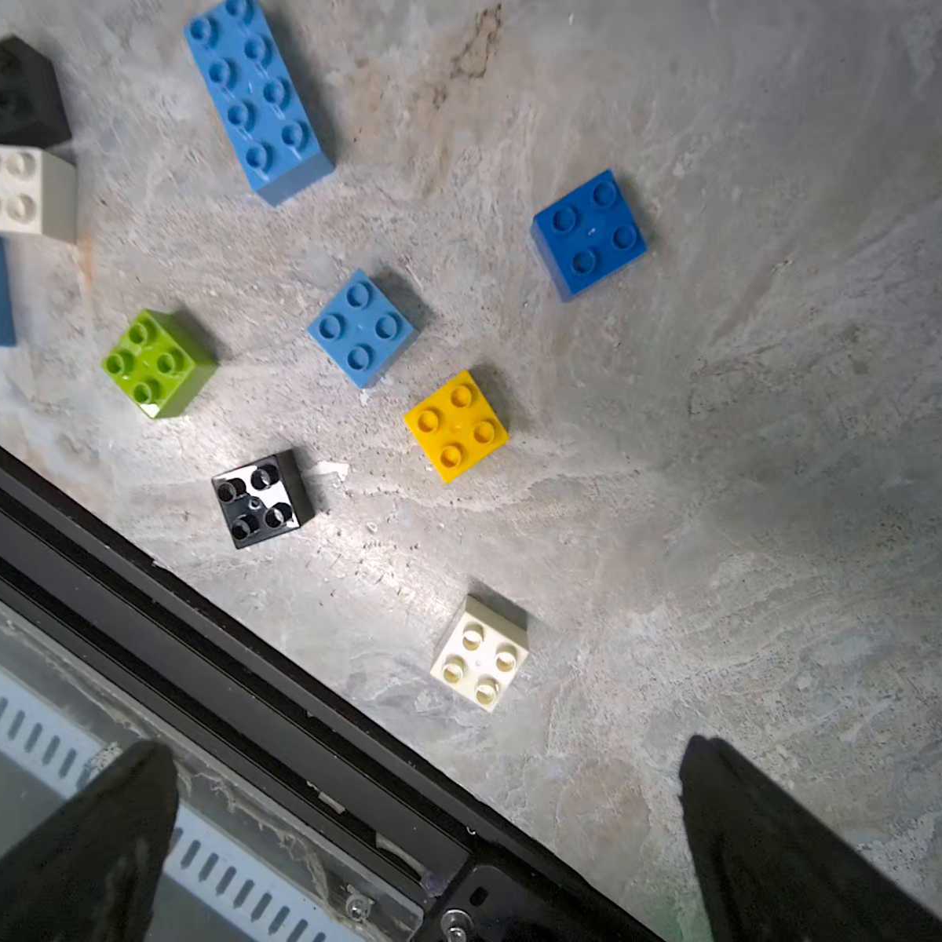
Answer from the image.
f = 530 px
1. The dark blue square brick at pixel 586,230 is not as close as the small light blue brick at pixel 229,37 to which side edge of the photo, right or left?
a. left
b. right
a
2. If the small light blue brick at pixel 229,37 tows the dark blue square brick at pixel 586,230 behind it, which way is the pair heading in the image, right or left?
a. right
b. left
b
3. A scan reads the image's pixels row by row starting from the top. Which does it reach first, the small light blue brick at pixel 229,37 or the dark blue square brick at pixel 586,230?
a. the dark blue square brick
b. the small light blue brick
b
